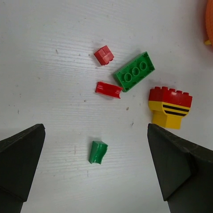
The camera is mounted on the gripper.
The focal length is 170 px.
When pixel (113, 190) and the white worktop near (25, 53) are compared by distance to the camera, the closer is the white worktop near (25, 53).
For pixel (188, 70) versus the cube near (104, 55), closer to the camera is the cube near (104, 55).
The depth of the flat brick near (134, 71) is 26cm.
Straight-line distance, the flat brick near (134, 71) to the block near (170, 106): 8cm.
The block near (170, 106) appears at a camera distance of 27cm.
